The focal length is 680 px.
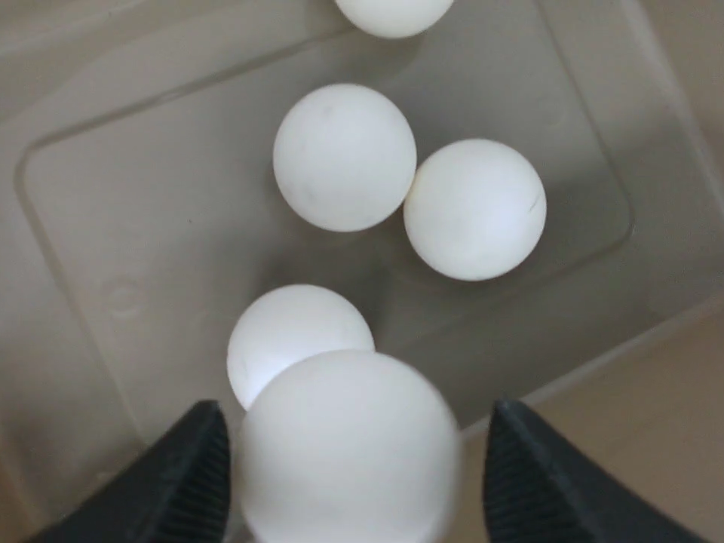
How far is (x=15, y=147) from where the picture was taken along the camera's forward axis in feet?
0.638

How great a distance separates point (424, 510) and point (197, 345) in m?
0.119

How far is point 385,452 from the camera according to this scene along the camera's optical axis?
97 millimetres

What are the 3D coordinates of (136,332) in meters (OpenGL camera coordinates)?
(-0.066, -0.018, -0.198)

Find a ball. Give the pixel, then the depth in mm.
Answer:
(348, 444), 97 mm

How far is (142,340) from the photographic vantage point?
0.198m

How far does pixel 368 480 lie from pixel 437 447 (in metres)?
0.013

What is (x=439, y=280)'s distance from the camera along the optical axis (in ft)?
0.719

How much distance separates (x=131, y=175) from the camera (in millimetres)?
202

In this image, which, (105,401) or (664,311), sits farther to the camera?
(664,311)

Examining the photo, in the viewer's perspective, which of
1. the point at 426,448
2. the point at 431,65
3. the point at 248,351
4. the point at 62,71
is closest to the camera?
the point at 426,448

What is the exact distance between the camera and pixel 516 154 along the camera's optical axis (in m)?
0.197

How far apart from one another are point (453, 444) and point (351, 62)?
0.491 ft

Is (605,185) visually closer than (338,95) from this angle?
No

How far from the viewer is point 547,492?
8.8cm

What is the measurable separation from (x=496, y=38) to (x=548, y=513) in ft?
0.599

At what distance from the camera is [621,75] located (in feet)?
0.793

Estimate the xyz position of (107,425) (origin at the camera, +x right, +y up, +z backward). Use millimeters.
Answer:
(-73, -44, -193)
